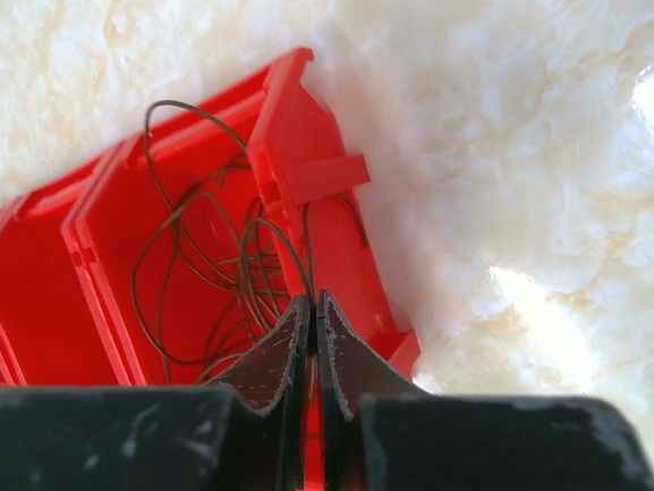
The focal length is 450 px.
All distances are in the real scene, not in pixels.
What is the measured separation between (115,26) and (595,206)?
11.16 inches

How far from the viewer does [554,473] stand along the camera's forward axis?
0.030 metres

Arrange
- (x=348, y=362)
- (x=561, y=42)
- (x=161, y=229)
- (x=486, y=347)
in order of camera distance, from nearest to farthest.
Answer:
(x=348, y=362), (x=561, y=42), (x=486, y=347), (x=161, y=229)

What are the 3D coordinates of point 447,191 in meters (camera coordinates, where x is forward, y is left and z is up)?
(0.201, -0.054, 0.025)

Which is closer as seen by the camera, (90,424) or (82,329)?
(90,424)

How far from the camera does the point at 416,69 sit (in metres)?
0.194

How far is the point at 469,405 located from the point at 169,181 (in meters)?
0.231

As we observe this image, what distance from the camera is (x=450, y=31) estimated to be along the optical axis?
7.23 inches

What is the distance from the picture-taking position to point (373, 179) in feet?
0.709

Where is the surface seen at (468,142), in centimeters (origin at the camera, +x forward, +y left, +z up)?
(19.1, -6.1, 4.5)

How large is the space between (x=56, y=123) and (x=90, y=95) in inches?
1.83

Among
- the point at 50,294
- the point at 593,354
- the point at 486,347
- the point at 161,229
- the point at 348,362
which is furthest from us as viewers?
the point at 50,294

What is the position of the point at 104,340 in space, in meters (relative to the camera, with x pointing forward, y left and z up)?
(0.219, 0.110, -0.047)

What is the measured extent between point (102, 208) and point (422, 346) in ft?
0.560

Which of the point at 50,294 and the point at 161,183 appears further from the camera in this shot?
the point at 50,294

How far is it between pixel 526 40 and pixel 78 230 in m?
0.211

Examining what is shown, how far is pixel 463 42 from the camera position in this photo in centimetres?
18.3

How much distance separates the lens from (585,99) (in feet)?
0.550

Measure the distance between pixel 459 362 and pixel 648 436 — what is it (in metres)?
0.081

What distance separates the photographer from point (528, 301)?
196 mm

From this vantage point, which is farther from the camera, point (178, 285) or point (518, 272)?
point (178, 285)

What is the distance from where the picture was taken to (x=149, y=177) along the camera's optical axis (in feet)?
0.756

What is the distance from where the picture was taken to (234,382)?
7.6cm
